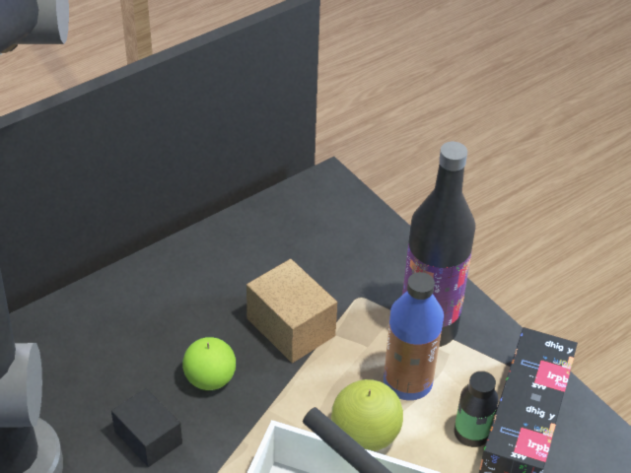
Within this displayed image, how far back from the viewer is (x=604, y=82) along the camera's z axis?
3204 millimetres

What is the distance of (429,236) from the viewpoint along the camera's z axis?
4.560 ft

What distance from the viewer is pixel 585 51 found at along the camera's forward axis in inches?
129.74

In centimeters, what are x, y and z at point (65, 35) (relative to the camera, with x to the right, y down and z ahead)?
(-27.3, -21.9, 131.7)

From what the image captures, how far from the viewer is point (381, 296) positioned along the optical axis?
1.58m

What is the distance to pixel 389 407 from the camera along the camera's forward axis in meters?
1.37

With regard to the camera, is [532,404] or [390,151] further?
[390,151]

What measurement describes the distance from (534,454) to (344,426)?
215 mm

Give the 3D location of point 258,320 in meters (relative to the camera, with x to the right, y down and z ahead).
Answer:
(-0.072, 0.106, 1.521)

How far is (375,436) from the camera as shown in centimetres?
136.3

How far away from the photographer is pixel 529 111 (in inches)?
122.51

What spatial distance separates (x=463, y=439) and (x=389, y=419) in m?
0.11

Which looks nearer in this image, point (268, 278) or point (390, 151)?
point (268, 278)

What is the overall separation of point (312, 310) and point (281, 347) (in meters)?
0.07

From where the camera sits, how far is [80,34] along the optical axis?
129.55 inches

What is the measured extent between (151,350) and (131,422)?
0.15 metres

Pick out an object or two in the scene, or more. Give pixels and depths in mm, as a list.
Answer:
- bottle (413, 339): 1381 mm

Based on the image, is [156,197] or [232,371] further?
[156,197]
